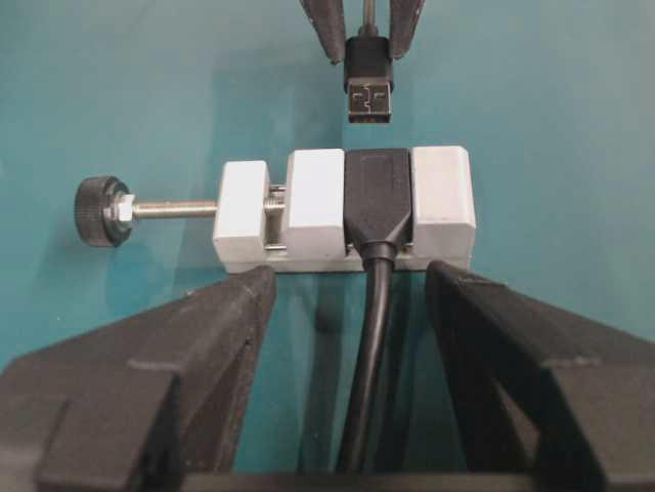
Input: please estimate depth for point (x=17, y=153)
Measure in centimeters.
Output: 19.4
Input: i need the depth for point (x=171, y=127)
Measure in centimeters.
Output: 19.4
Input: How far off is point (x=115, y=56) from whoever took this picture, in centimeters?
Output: 21.5
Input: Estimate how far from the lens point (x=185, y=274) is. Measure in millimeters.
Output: 163
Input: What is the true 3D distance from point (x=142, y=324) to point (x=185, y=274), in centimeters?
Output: 6.7
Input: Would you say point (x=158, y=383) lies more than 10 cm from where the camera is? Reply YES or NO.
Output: NO
